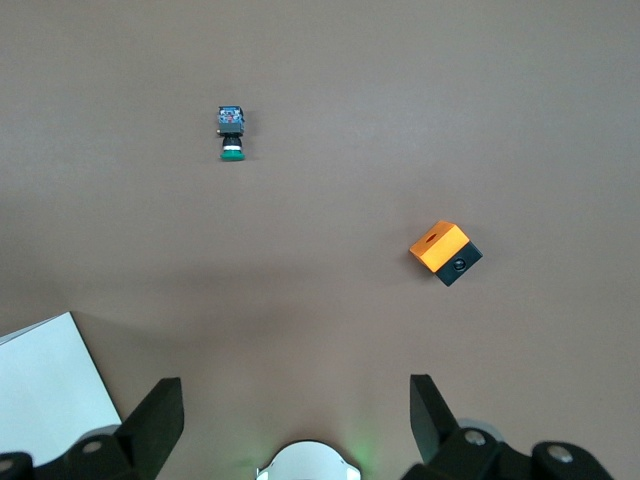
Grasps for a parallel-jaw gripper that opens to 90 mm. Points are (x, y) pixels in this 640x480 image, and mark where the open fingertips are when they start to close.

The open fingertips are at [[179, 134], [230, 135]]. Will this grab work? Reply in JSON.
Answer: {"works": false, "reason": "finger_hits_object"}

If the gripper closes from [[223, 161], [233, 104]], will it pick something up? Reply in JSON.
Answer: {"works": true}

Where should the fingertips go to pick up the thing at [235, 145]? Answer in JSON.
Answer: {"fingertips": [[215, 133], [251, 134]]}

